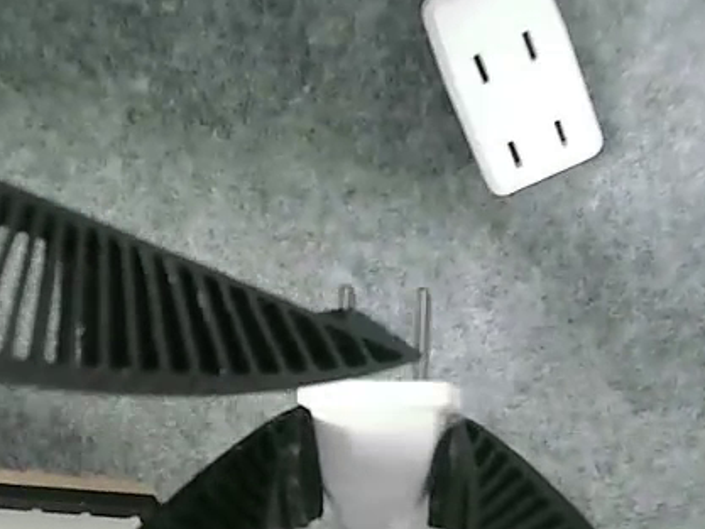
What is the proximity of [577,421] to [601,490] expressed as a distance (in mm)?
28

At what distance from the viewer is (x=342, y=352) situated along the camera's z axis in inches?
4.13

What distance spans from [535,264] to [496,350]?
0.095 ft

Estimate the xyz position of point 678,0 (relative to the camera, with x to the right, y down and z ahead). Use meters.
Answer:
(0.080, -0.064, 0.185)

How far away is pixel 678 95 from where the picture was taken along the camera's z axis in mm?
193

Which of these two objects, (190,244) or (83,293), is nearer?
(83,293)

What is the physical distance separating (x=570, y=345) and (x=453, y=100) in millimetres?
84

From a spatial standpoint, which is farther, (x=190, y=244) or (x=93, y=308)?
(x=190, y=244)

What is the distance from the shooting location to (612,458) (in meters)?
0.23

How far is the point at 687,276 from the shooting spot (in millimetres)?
210

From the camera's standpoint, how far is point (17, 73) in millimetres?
203

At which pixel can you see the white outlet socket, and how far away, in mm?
[516, 71], 176 mm

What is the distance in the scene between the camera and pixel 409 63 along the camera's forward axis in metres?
0.20

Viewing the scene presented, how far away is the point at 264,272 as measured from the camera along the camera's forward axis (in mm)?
218

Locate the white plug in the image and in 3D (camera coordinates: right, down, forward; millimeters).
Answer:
(371, 452), at (3, 28, 112)

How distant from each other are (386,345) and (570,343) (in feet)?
0.42

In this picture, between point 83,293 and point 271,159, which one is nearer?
point 83,293

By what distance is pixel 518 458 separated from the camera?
10.8cm

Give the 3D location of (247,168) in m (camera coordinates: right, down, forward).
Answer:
(-0.028, -0.025, 0.208)
